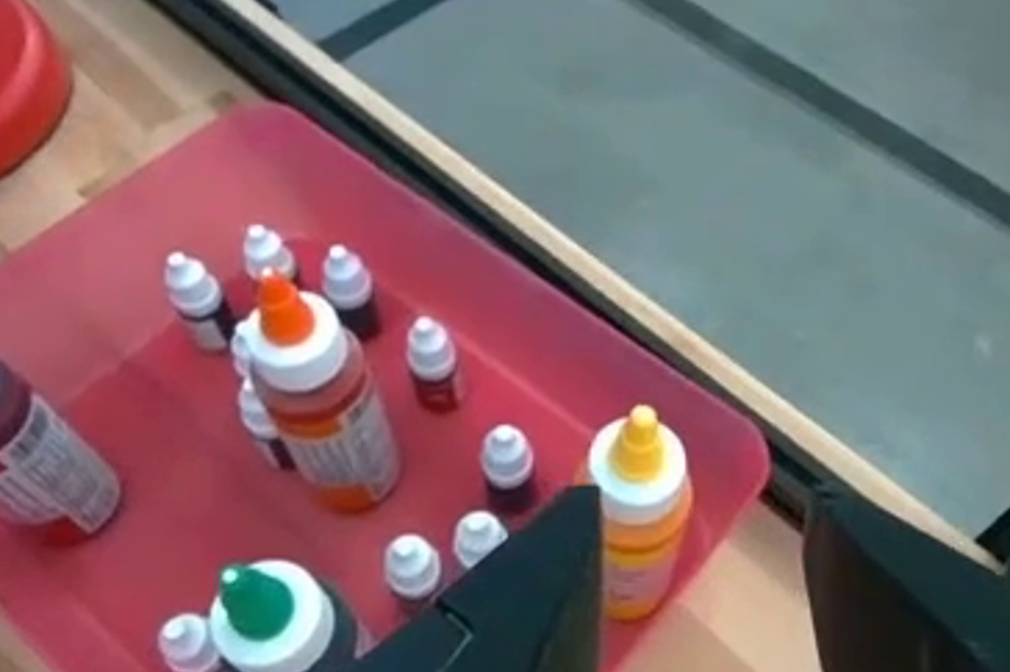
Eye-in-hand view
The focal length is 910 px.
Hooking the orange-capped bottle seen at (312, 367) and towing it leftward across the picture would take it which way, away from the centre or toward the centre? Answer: Away from the centre
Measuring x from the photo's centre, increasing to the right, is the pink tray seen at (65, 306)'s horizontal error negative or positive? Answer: Negative
